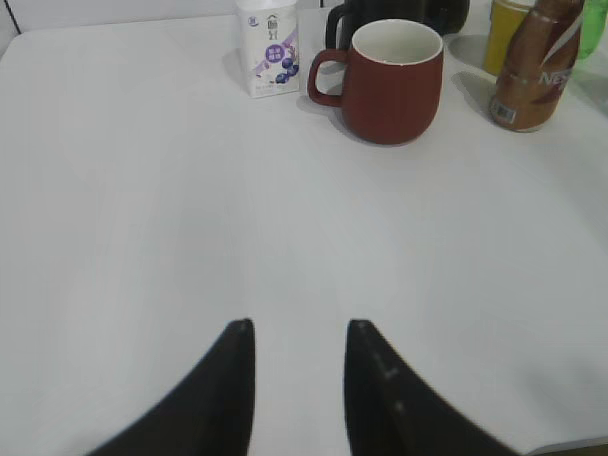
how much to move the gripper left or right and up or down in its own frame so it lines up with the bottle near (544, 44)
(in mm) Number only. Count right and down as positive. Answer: +205, -67
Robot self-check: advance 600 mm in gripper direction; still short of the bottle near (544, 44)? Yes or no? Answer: no
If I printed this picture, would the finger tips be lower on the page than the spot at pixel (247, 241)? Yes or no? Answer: yes
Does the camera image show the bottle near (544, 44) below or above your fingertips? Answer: above
